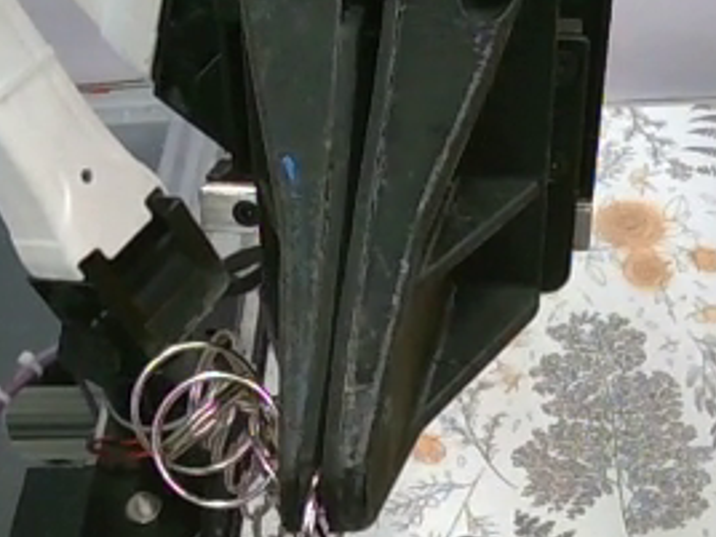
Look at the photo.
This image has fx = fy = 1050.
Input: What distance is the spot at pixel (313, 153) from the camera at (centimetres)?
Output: 16 cm
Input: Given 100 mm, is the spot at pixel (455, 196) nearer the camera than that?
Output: nope
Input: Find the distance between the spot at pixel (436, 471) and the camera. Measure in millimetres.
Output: 575 mm
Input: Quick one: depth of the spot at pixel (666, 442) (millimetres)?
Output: 570 mm
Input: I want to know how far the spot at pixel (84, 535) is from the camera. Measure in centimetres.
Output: 57 cm
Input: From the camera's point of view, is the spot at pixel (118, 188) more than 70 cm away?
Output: nope
